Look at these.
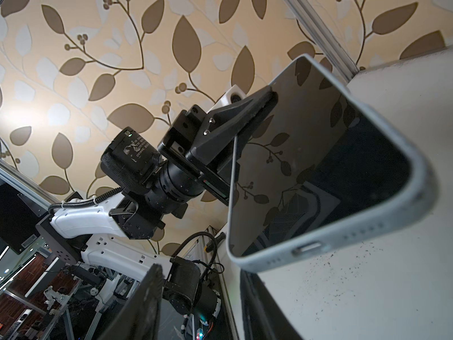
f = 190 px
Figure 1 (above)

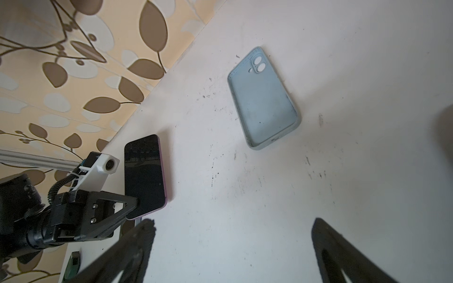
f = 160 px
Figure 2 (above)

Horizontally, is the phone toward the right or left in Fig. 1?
right
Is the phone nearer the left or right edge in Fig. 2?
left
